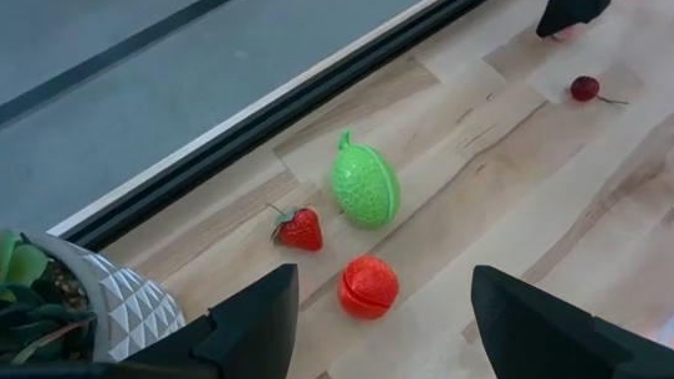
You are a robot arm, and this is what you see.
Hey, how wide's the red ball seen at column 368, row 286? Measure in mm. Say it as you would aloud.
Forty-two millimetres
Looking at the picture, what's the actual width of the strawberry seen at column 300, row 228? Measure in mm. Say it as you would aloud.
Thirty-five millimetres
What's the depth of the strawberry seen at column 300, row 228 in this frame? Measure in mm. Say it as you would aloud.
Three hundred four millimetres
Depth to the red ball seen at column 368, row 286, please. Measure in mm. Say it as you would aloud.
Two hundred seventy-eight millimetres
